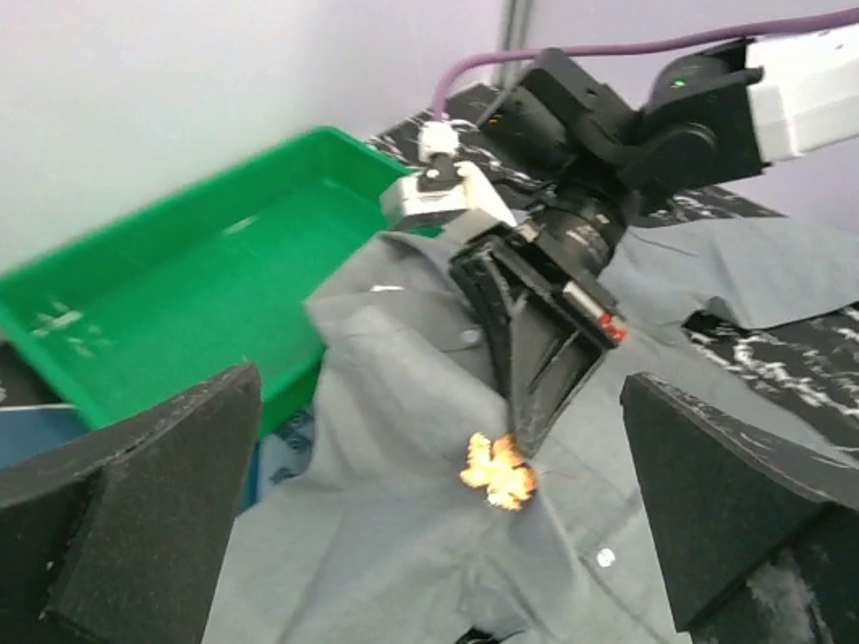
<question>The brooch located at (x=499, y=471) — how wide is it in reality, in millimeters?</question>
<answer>30</answer>
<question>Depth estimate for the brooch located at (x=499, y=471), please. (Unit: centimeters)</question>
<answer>35.3</answer>
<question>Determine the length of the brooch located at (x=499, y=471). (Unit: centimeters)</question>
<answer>4.5</answer>
